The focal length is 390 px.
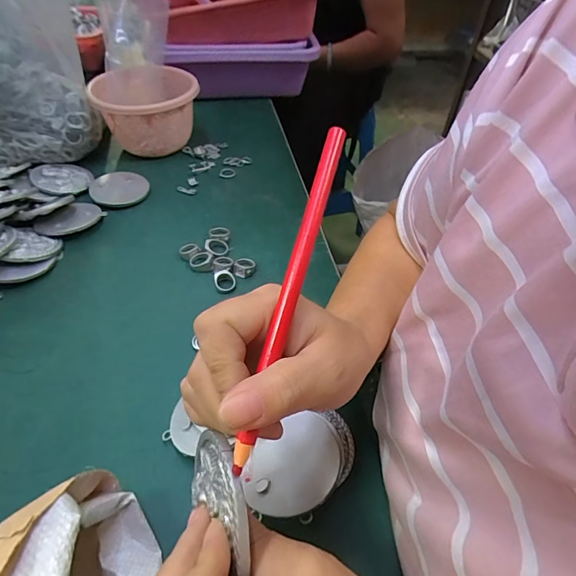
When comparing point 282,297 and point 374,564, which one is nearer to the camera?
point 282,297

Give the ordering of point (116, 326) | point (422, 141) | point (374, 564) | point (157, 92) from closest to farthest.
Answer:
point (374, 564) → point (116, 326) → point (157, 92) → point (422, 141)

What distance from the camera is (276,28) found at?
24.16 inches

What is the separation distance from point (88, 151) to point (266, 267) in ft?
1.080

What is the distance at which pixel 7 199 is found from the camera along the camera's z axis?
1.438ft

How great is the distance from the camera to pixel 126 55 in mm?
544

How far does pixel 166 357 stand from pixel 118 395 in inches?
2.03

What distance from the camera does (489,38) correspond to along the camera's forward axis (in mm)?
1304

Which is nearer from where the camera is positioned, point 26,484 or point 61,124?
point 26,484

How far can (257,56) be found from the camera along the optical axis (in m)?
0.645

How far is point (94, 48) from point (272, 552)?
84.3cm

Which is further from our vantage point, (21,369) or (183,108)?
(183,108)

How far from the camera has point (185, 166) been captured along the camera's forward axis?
0.571 metres

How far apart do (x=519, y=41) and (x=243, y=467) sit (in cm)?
24.1

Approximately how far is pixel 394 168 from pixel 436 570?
3.761ft

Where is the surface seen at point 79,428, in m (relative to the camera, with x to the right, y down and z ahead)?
(-0.169, 0.114, 0.320)

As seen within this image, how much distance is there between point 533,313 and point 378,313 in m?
0.107

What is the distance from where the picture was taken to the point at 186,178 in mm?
555

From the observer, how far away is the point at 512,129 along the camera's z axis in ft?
0.620

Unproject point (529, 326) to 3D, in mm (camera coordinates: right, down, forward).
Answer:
(101, 16, 163)

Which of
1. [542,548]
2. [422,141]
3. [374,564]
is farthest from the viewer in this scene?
[422,141]

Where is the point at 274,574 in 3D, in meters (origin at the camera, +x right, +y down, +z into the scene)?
(-0.005, 0.114, 0.155)

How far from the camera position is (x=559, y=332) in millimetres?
154
